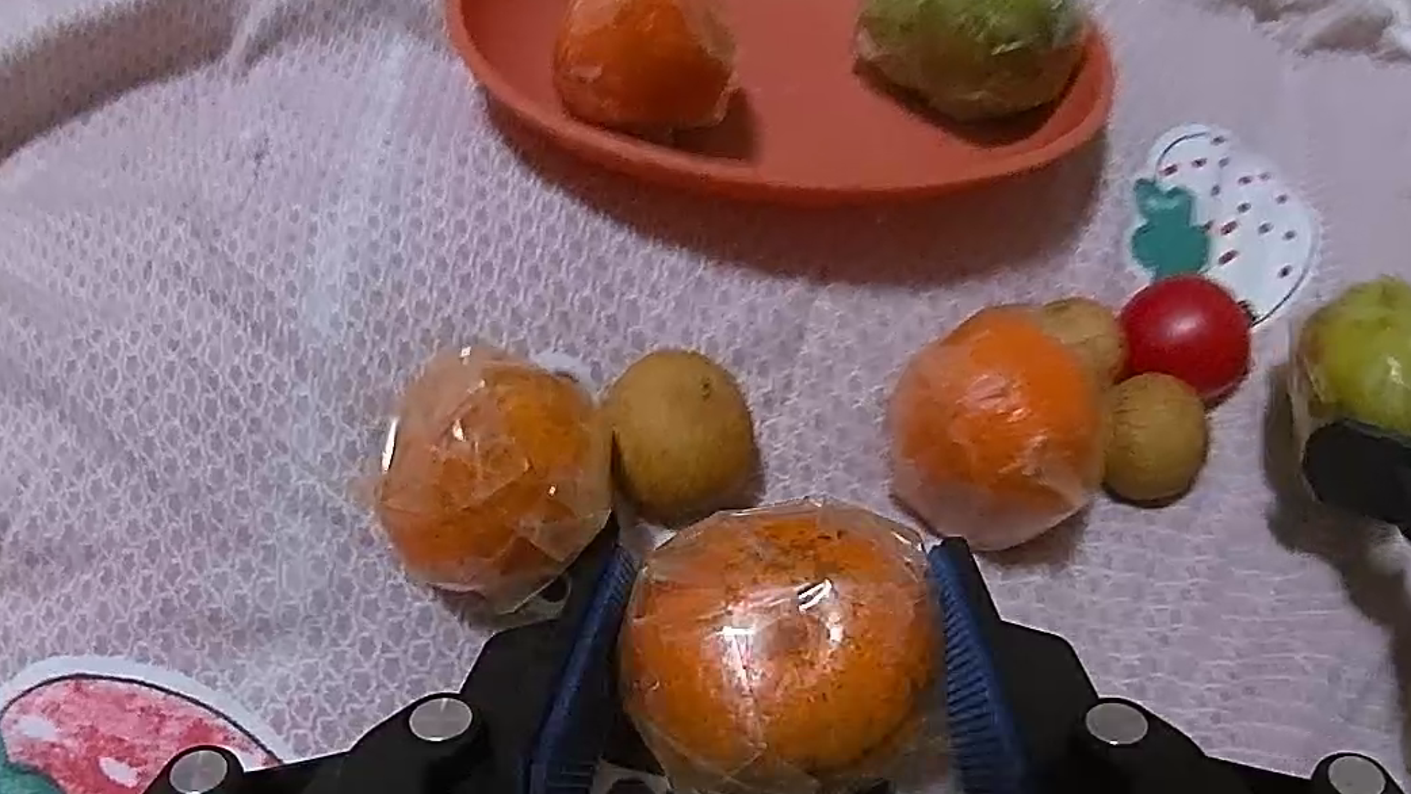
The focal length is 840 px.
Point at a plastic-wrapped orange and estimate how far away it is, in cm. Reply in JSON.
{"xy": [780, 657], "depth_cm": 9.2}
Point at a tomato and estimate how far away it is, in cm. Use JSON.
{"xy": [1184, 335], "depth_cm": 16.4}
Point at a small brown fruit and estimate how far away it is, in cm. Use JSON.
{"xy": [681, 432], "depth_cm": 13.2}
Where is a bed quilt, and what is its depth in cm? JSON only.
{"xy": [98, 256], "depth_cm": 12.8}
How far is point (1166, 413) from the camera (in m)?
0.152
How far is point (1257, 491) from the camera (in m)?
0.158
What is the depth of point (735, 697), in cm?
9.1
